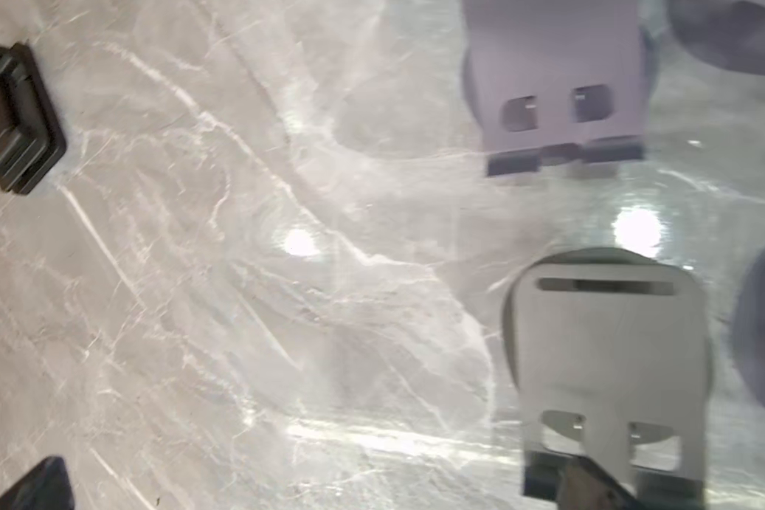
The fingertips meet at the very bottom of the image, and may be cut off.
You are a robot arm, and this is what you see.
(1) What's the approach-axis offset to the dark grey stand seen at (612,350) from the fingertips? A rough figure will do. Reply in plain English.
Solution: Along where the gripper points, the separation between its tips and the dark grey stand seen at (612,350) is 74 millimeters.
(2) Looking at the image, how far left or right of the fingertips is the dark grey stand seen at (612,350)? A rough figure will do. Reply in plain English.
Solution: Measured sideways from the fingers, the position of the dark grey stand seen at (612,350) is 105 millimeters right.
